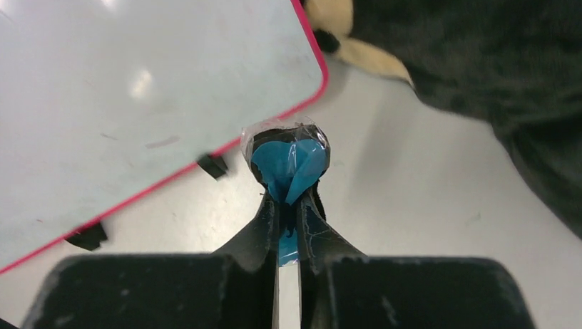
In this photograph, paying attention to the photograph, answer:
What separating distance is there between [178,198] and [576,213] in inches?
14.54

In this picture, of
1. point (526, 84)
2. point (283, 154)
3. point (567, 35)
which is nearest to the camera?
point (283, 154)

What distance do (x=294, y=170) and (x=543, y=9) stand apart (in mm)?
155

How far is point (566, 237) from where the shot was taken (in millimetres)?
280

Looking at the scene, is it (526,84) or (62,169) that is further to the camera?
(62,169)

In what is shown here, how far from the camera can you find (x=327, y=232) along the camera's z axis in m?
0.10

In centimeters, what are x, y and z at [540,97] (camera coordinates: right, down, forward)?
(16.4, -4.4, 20.0)

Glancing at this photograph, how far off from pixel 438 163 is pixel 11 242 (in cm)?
43.3

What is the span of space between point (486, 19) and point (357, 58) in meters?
0.10

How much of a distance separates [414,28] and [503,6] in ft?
0.16

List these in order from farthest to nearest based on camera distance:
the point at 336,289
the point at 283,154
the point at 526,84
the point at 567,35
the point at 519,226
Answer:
the point at 519,226 > the point at 526,84 > the point at 567,35 > the point at 283,154 > the point at 336,289

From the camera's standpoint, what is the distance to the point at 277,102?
0.27 metres

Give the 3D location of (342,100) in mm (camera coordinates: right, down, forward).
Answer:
(52, -65, 308)

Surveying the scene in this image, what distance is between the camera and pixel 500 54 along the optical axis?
7.24 inches

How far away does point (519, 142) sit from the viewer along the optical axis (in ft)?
0.85

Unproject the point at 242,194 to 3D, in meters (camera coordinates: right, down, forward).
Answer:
(-0.050, 0.030, 0.318)

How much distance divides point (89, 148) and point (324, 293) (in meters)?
0.26

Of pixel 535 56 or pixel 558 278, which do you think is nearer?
pixel 535 56

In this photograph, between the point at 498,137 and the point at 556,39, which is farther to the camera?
the point at 498,137

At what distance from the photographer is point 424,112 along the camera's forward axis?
0.980 ft

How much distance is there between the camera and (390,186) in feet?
0.99

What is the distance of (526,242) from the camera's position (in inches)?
11.19

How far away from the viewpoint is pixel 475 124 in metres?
0.29
